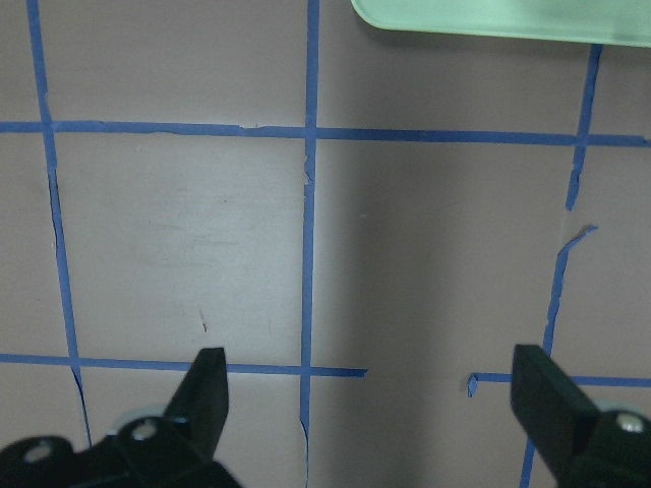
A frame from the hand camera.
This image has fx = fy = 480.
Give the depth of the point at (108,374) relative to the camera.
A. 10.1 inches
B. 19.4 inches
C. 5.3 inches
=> B
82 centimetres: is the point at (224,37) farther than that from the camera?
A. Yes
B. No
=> B
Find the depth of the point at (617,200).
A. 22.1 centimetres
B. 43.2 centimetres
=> B
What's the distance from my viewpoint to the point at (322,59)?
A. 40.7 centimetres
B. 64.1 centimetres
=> A
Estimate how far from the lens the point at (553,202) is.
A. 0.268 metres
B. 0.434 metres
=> B
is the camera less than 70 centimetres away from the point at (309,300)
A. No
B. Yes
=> B
